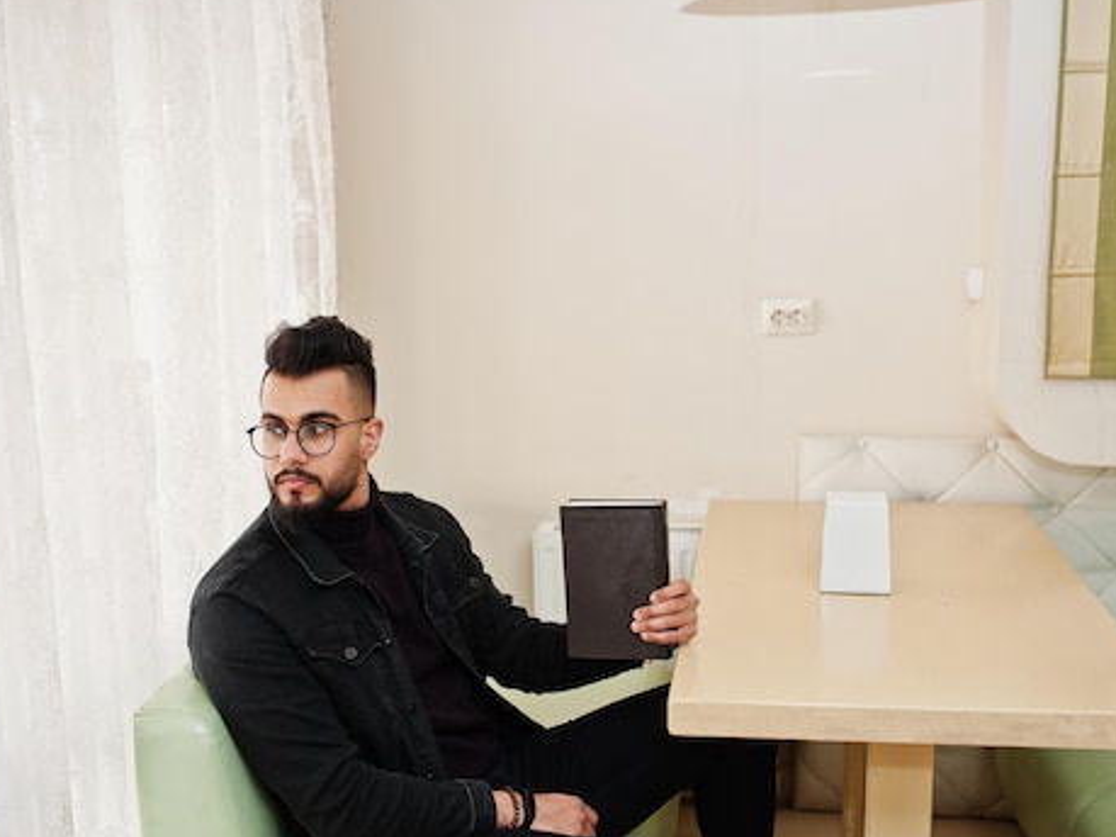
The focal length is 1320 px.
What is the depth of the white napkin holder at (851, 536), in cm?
219.5
